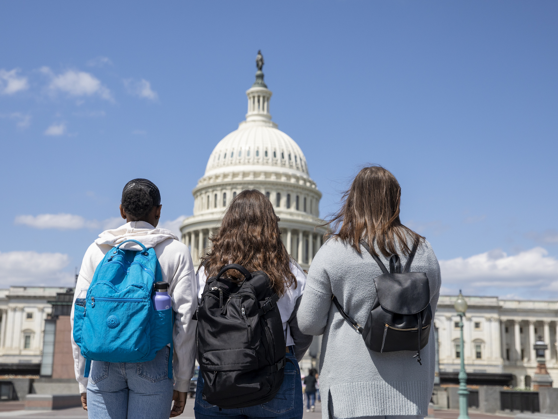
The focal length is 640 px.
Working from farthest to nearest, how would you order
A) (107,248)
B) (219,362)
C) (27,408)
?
(27,408)
(107,248)
(219,362)

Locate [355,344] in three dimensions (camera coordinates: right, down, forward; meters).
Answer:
(0.51, 0.89, 4.29)

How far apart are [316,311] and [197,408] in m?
1.13

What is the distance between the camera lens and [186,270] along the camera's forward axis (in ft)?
15.8

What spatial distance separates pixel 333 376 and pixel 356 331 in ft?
1.12

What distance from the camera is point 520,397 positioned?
28856 mm

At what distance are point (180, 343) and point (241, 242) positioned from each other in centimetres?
88

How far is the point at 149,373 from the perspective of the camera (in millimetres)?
4484

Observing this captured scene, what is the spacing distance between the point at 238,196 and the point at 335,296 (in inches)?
50.6

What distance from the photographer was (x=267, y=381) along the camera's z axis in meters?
4.24

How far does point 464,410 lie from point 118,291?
1916 cm

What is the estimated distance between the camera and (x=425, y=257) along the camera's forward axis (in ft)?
14.4

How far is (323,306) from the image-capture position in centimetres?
439

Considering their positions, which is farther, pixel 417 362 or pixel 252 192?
pixel 252 192

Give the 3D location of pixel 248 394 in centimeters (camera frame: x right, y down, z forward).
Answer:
(-20, 120, 417)

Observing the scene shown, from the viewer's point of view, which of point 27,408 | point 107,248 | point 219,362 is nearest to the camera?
point 219,362

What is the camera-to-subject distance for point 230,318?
4225mm

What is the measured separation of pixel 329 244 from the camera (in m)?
4.45

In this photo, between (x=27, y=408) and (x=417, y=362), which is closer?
(x=417, y=362)

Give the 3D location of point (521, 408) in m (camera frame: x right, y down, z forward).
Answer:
(10.74, 8.80, 28.70)

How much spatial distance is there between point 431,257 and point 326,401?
121cm

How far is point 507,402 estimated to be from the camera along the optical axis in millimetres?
29868

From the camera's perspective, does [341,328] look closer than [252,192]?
Yes
